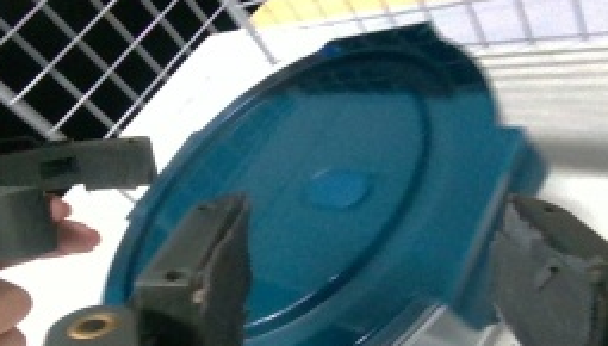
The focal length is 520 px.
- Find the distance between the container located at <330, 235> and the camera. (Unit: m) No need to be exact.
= 0.14
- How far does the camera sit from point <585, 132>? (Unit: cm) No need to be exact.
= 20
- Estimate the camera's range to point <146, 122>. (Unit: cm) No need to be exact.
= 53
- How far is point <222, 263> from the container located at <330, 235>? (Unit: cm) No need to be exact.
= 6
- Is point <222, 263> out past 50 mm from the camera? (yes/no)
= Yes.
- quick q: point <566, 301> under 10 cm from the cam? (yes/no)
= Yes.
